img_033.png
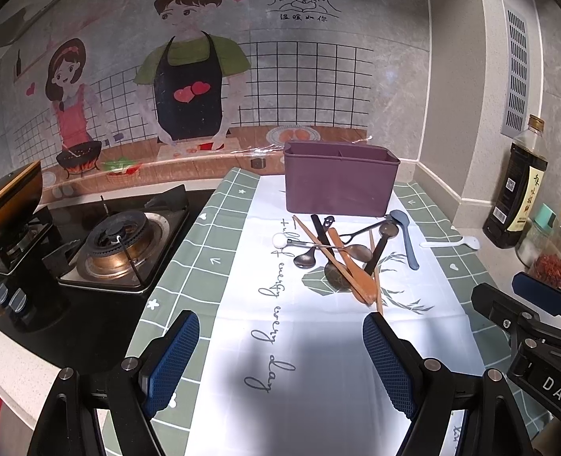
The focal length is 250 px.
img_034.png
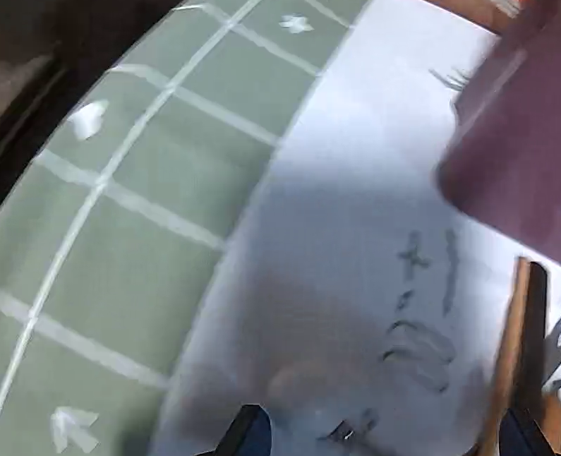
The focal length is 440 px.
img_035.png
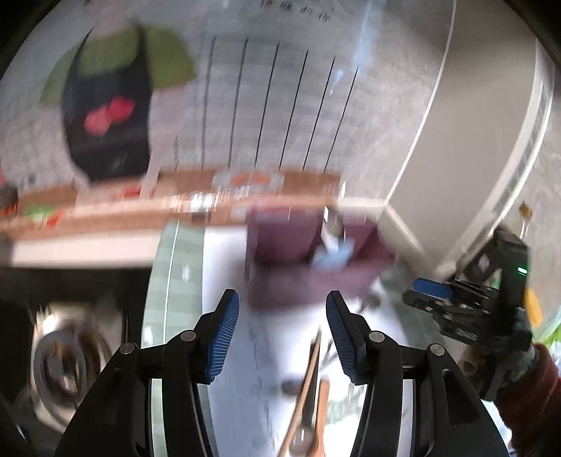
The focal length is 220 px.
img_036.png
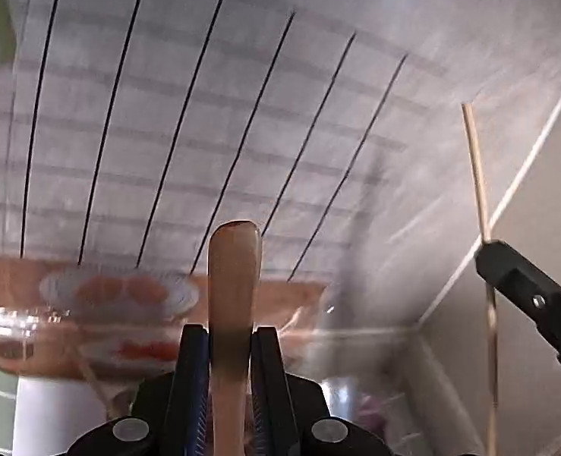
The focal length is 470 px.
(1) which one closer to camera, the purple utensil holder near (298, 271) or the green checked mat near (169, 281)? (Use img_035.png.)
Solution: The purple utensil holder
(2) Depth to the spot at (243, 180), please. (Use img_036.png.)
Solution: 11.6 inches
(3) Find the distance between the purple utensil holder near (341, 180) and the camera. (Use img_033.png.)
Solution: 14.8 inches
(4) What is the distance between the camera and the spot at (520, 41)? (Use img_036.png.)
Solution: 11.6 inches
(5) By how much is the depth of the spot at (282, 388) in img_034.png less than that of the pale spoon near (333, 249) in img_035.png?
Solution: 3.1 inches
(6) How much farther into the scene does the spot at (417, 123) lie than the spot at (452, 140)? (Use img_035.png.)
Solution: 2.1 inches
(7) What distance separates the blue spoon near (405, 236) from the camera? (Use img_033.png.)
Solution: 14.1 inches
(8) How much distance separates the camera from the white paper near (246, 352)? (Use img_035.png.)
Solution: 9.4 inches
